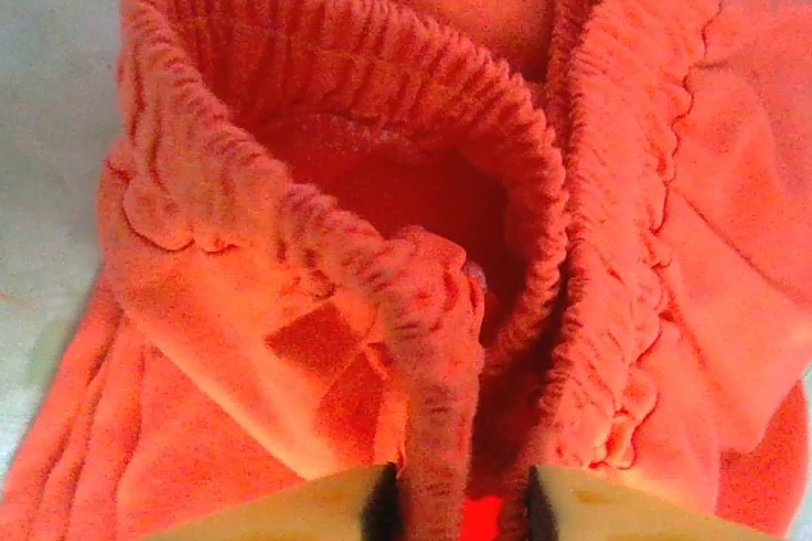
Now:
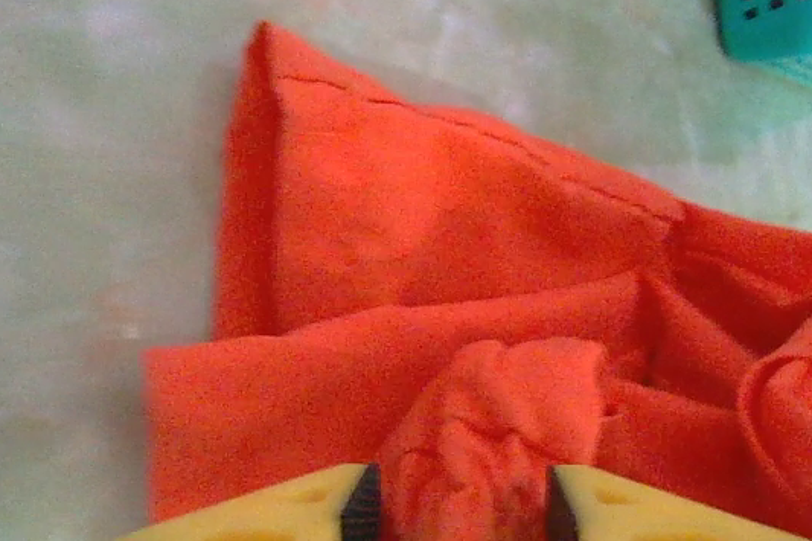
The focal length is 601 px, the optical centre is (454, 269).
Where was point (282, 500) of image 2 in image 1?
on the gripper
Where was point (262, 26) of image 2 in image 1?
out of view
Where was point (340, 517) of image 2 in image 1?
on the gripper
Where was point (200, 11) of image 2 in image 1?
out of view
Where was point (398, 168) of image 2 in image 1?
out of view
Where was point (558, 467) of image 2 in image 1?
on the gripper
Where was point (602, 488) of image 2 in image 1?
on the gripper
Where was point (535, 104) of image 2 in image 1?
out of view
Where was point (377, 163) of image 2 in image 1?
out of view
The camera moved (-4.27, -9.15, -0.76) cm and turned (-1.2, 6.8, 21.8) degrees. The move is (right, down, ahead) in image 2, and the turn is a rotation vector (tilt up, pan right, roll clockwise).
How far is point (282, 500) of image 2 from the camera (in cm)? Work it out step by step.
Match in image 1: it moves with the camera, so can't triangulate
Depth by eye: about 7.6 cm
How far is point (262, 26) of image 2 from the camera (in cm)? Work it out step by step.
Match in image 1: out of view, so can't triangulate
Depth by eye: about 12.4 cm
